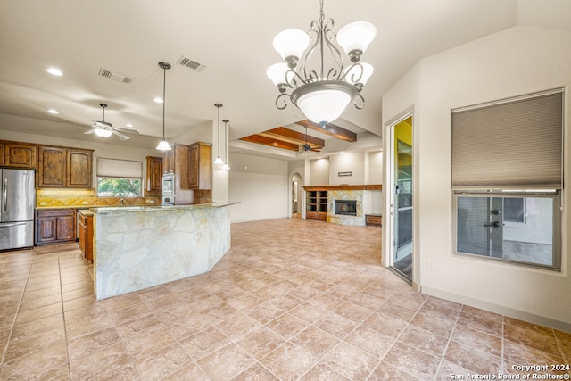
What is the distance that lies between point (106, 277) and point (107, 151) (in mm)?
5830

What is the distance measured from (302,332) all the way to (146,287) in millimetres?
2204

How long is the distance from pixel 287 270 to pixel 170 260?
1749 mm

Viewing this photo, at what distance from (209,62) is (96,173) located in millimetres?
6181

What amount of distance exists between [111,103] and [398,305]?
225 inches

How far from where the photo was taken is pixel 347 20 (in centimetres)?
227

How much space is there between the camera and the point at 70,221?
19.3 feet

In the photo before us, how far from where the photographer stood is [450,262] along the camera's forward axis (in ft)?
8.93

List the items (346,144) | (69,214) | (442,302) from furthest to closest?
(346,144) → (69,214) → (442,302)

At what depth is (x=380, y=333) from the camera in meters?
2.10

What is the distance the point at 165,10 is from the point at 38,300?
139 inches

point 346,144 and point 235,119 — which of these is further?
point 346,144

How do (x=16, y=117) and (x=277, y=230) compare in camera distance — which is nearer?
(x=16, y=117)

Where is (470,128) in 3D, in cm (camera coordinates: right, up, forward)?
(206, 68, 260)

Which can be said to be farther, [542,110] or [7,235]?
[7,235]

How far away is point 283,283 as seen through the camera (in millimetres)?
3252

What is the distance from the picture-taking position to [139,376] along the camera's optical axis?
63.4 inches

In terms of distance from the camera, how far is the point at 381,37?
8.27 ft

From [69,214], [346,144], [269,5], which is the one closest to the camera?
[269,5]

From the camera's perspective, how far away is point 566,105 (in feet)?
6.86

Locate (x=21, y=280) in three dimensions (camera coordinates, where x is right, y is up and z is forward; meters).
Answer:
(-3.81, -1.30, 3.37)

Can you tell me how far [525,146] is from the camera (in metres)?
2.30

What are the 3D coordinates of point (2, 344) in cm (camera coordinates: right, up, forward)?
(-236, -128, 194)
